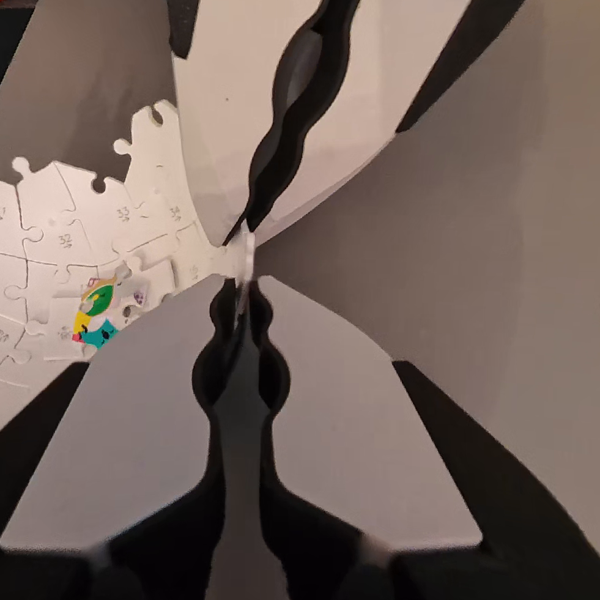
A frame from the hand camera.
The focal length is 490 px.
range to the surface at 466,36	128 mm
depth to the surface at 208,107	117 mm
the surface at 250,173 depth value	132 mm
the surface at 239,431 camera distance	161 mm
depth reading for the surface at 536,299	166 mm
the surface at 297,537 depth estimate	71 mm
sensor-to-surface at 518,408 distance	154 mm
